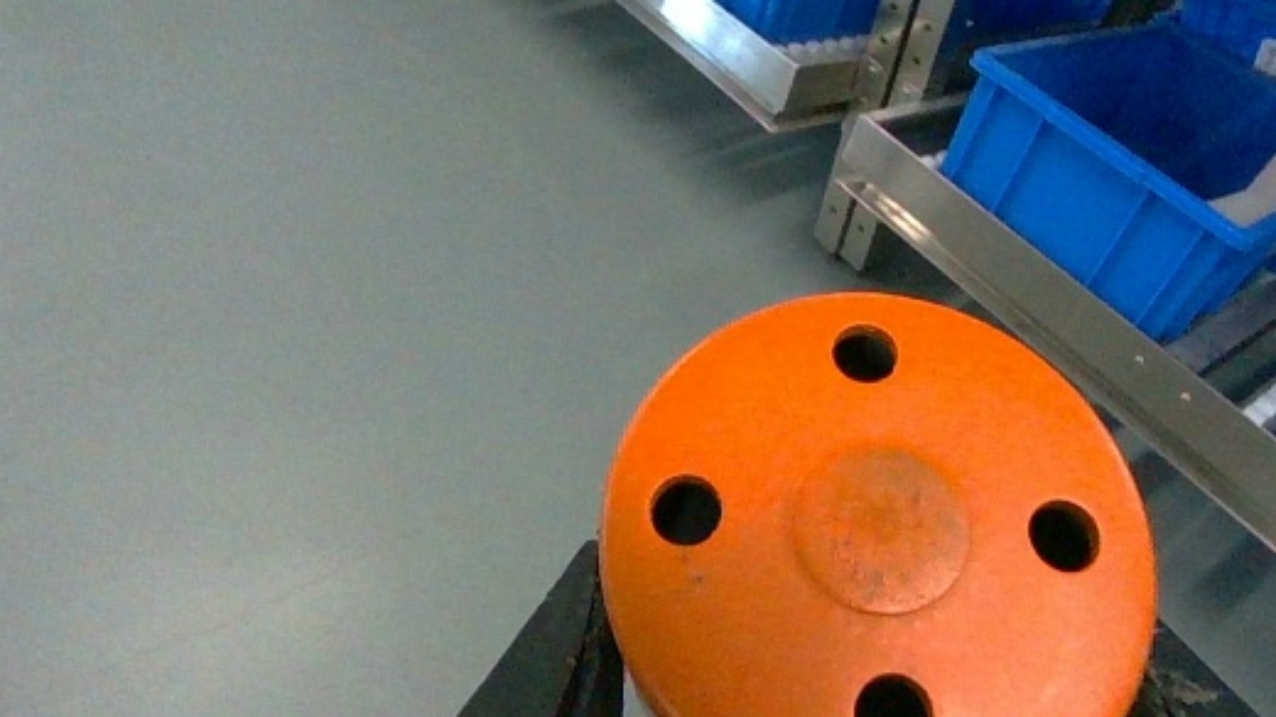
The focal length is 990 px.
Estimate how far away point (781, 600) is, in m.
0.070
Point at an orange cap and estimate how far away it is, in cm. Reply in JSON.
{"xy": [882, 568], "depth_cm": 7.0}
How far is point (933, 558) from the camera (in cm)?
7.0
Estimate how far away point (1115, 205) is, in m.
1.017
